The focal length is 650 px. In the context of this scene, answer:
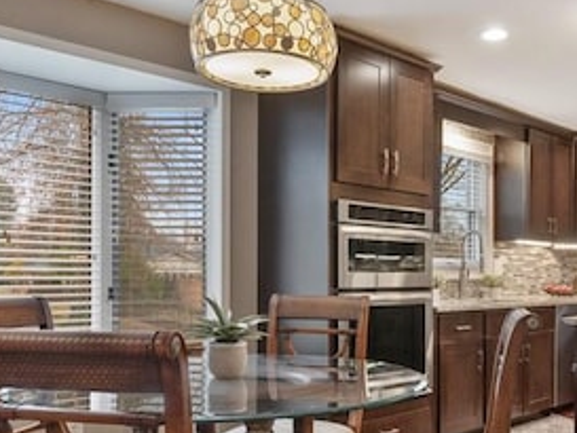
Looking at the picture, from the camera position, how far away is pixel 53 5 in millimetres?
3322

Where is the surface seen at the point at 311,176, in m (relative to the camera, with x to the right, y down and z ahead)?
(0.14, -0.21, 3.55)

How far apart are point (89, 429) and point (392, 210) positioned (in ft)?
6.51

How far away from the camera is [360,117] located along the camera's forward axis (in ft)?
12.0

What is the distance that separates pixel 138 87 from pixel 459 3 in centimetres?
174

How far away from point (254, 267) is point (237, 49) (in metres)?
1.93

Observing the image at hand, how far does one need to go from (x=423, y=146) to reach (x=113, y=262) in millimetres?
1932

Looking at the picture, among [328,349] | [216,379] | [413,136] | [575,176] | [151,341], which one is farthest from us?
[575,176]

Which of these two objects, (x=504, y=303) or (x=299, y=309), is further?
(x=504, y=303)

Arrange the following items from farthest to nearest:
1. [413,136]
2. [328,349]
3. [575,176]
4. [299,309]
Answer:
[575,176] → [413,136] → [328,349] → [299,309]

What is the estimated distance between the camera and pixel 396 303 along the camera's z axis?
12.0 feet

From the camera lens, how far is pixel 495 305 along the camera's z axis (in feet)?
13.8

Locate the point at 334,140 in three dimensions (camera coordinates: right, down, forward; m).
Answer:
(0.26, -0.39, 3.53)

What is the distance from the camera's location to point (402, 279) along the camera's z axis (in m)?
3.76

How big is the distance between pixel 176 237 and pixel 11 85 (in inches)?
41.7

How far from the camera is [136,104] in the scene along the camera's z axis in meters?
3.82

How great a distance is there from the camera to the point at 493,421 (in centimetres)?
155

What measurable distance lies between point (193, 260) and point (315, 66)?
1.86 m

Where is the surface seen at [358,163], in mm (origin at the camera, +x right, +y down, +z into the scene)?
(399, -284, 3629)

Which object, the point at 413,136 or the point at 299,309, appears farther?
the point at 413,136

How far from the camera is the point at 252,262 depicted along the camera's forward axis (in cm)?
376

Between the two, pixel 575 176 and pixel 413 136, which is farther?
pixel 575 176

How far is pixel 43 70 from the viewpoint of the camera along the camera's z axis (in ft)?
11.6
